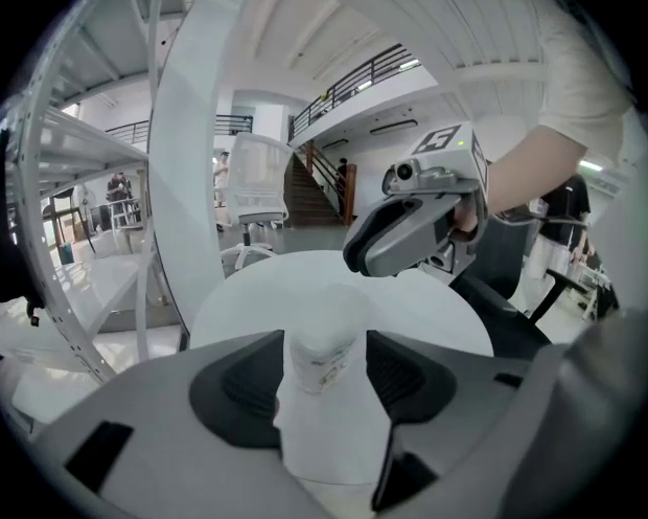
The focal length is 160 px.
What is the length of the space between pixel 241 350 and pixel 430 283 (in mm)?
383

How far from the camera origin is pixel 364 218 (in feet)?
0.480

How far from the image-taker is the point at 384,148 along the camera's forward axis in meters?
3.274

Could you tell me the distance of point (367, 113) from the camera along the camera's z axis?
2530mm

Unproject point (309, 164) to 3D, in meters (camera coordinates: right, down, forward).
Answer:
(-0.420, -2.831, 4.276)

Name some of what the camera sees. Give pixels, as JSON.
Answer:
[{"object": "white cylindrical cotton swab container", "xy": [323, 346]}]

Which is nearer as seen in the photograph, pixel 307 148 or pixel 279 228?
pixel 279 228

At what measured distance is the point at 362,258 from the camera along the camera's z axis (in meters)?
0.101

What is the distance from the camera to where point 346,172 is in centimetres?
335.4

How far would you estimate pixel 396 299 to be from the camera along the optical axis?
287 millimetres

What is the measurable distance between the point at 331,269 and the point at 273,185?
0.926 metres

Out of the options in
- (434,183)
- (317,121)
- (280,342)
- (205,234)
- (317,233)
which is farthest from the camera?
(317,121)

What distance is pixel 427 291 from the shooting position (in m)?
0.299

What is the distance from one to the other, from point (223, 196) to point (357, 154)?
4.352 m

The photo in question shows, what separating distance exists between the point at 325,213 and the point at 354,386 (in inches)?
140.05

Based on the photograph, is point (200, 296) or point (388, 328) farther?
point (200, 296)

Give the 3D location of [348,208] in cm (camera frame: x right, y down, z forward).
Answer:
(56.6, -116.8, 350.7)

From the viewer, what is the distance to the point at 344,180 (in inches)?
133.97
